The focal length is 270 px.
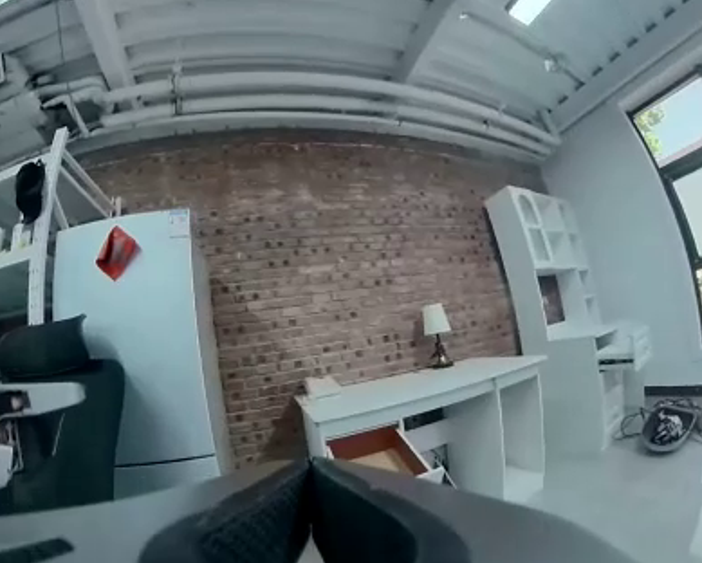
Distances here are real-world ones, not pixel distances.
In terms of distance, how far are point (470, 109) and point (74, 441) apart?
2.80m

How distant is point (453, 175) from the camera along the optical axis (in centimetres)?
225.6

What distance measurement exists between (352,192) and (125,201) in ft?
4.76

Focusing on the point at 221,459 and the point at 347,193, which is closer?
the point at 221,459

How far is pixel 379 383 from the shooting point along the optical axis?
1371 mm

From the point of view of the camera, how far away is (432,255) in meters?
1.92

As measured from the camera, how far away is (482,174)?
241.0 cm

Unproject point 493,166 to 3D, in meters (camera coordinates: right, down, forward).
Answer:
(1.374, -1.124, 2.516)

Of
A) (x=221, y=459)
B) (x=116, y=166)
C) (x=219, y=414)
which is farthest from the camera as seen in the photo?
(x=116, y=166)

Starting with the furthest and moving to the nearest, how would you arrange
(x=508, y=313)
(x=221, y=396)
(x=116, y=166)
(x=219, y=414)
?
(x=508, y=313) → (x=116, y=166) → (x=221, y=396) → (x=219, y=414)

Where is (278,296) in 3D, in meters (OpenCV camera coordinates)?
(-0.400, 0.080, 1.485)

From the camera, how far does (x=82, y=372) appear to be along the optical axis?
0.47m

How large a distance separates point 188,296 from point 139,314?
0.556ft

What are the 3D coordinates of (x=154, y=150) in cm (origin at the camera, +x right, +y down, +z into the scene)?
(-124.9, -92.2, 148.9)

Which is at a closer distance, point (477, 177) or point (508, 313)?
point (508, 313)

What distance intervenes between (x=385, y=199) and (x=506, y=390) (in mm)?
1426

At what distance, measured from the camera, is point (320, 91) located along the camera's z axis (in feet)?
5.56

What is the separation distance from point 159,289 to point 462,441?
1596 mm

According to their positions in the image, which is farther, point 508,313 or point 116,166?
point 508,313

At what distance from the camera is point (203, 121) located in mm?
1541

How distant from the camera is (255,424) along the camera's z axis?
1242mm

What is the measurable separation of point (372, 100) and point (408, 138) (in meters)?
0.50

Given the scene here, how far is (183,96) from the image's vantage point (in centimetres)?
136.2
